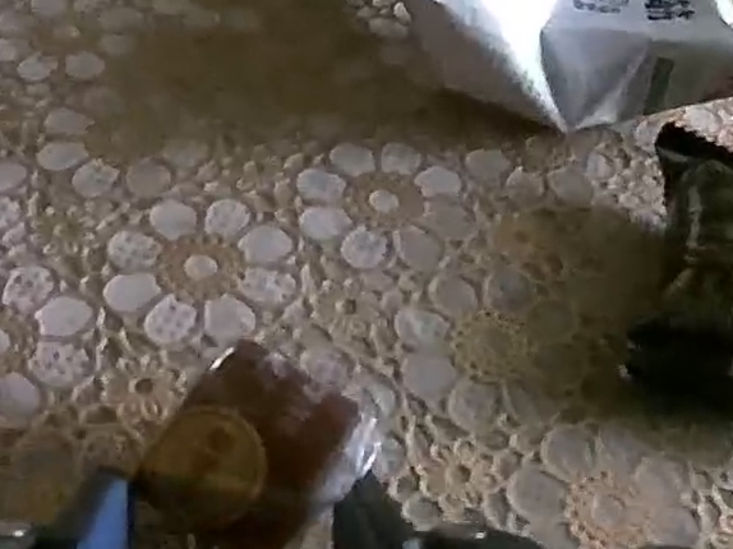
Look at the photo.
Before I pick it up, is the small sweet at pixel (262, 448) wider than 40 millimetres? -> nope
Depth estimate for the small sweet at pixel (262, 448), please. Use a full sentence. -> The small sweet at pixel (262, 448) is at a depth of 144 millimetres.
